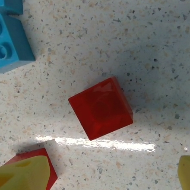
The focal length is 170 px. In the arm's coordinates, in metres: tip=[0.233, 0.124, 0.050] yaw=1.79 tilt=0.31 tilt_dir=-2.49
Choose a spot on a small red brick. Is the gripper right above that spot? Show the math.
Small red brick: at (100, 107)
Going straight down, the gripper lands at: (120, 136)
Offset right in the image ~ -0.010 m
Offset up in the image ~ 0.028 m
Image right, in the arm's axes = (cos(yaw), sin(yaw)) = (cos(1.79), sin(1.79)) = (-0.217, 0.976)
Image up, in the arm's axes = (-sin(yaw), cos(yaw)) = (-0.976, -0.217)
Move = offset right * image right + offset up * image up = -0.010 * (-0.217, 0.976) + 0.028 * (-0.976, -0.217) = (-0.025, -0.016) m
New position = tip + move = (0.233, 0.124) + (-0.025, -0.016) = (0.208, 0.108) m
Distance to move = sqrt((-0.025)**2 + (-0.016)**2) = 0.030 m
Lined up (within 0.02 m)? 0.030 >= 0.02, so no
